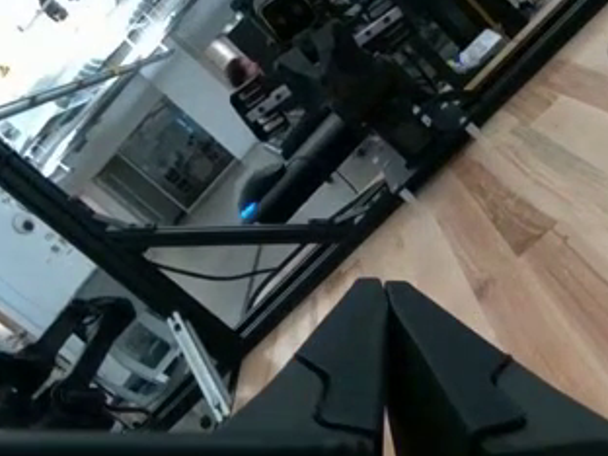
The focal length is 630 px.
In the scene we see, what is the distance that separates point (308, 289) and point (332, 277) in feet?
0.154

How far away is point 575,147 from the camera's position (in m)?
0.516

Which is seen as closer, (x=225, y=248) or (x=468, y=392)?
(x=468, y=392)

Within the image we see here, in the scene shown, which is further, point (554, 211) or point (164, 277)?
point (164, 277)

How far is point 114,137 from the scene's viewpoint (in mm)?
4868

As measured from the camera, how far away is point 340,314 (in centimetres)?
8.9

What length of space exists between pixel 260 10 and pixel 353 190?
53.6cm

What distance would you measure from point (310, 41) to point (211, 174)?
4565 millimetres

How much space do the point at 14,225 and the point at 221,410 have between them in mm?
3835

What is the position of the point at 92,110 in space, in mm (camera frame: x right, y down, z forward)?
(-1592, -892, 4792)

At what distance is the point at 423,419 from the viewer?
0.260 ft

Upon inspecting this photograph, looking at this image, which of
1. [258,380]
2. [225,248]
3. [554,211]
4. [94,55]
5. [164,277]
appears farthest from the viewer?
[94,55]

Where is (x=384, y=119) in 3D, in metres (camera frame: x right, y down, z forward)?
(0.095, -0.127, 0.738)

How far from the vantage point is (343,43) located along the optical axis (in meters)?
0.564

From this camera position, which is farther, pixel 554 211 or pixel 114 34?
pixel 114 34

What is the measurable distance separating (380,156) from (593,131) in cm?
33.8

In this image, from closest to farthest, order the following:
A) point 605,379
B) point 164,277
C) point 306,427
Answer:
point 306,427 → point 605,379 → point 164,277

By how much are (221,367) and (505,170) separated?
0.443m

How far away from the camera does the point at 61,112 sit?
4717 mm

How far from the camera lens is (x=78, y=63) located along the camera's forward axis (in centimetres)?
462.4

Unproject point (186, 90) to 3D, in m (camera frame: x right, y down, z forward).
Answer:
(-0.911, -1.068, 4.905)

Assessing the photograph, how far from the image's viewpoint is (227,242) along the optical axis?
786 millimetres

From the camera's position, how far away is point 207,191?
504.6 cm
